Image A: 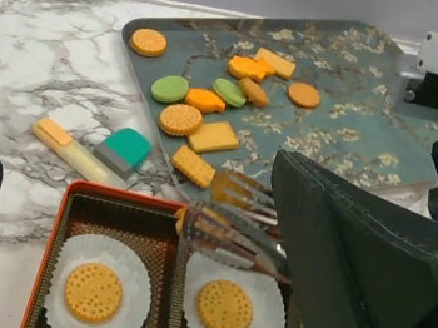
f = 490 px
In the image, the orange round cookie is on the left.
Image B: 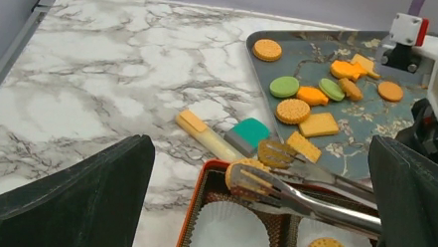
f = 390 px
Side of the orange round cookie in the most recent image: right.
